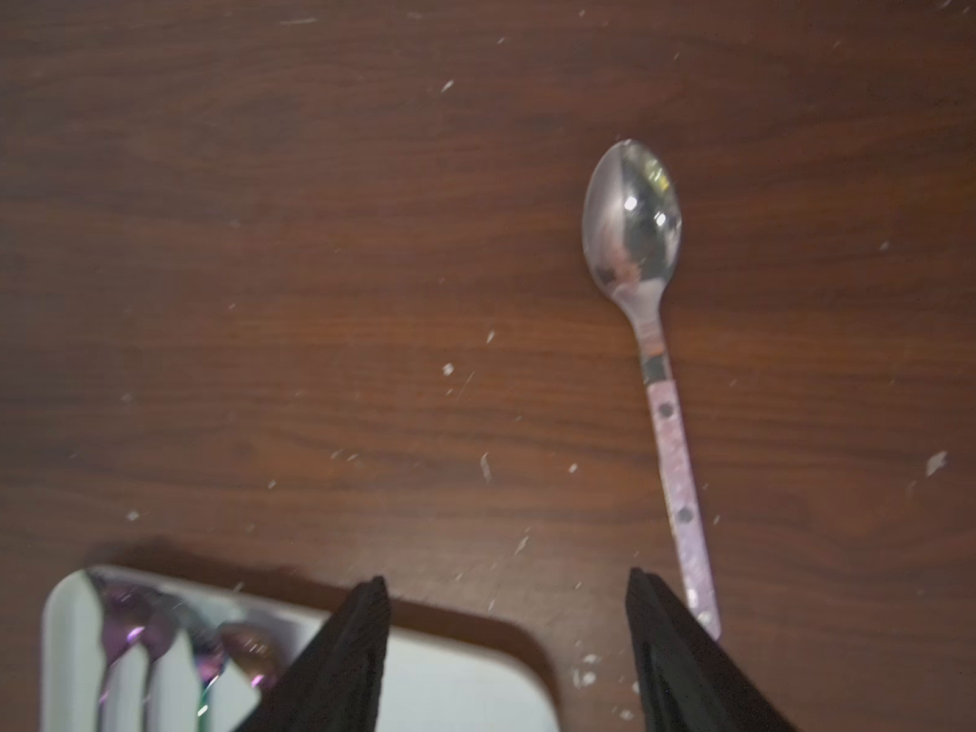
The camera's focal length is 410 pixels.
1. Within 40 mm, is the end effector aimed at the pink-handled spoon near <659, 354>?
No
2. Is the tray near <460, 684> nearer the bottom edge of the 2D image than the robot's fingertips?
Yes
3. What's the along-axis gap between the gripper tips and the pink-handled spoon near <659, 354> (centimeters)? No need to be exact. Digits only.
11
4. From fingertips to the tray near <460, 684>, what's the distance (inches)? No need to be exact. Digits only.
6
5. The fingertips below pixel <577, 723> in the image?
No
